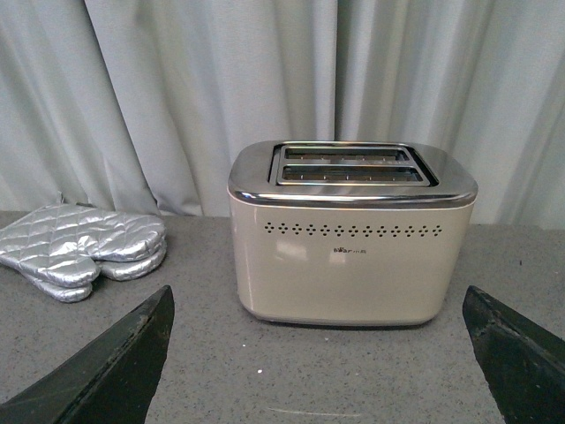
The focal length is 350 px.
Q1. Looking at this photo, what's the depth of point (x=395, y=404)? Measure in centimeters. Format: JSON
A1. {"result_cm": 33.8}

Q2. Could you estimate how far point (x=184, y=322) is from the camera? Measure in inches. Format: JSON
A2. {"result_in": 16.8}

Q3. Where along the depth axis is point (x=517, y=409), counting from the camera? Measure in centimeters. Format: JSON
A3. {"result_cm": 8.0}

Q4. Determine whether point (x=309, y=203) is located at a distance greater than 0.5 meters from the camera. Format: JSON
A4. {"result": false}

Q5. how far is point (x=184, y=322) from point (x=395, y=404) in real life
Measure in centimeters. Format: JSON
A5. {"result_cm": 25.2}

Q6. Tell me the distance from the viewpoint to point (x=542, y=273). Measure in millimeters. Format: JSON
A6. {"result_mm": 498}

